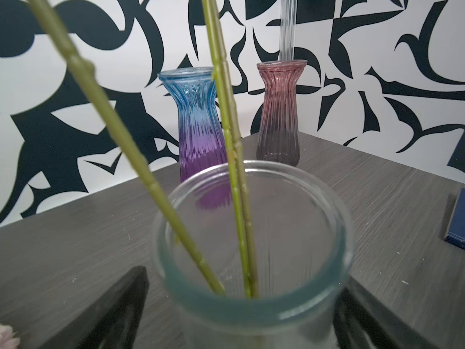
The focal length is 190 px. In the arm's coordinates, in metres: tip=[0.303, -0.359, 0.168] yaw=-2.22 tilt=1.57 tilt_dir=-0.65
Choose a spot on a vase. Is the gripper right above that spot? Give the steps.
Vase: at (277, 143)
Going straight down, the gripper lands: below the image
Error right in the image ≈ 0.100 m
Error up in the image ≈ 0.345 m
Image right, in the arm's axes = (cos(yaw), sin(yaw)) = (cos(-2.22), sin(-2.22)) = (-0.605, -0.797)
Image up, in the arm's axes = (-sin(yaw), cos(yaw)) = (0.797, -0.605)
Move = error right * image right + error up * image up = 0.100 * (-0.605, -0.797) + 0.345 * (0.797, -0.605) = (0.214, -0.288) m
New position = tip + move = (0.303, -0.359) + (0.214, -0.288) = (0.517, -0.647) m
Distance to move = sqrt(0.214^2 + (-0.288)^2) = 0.359 m
Lined up (within 0.02 m)? 0.359 >= 0.02, so no
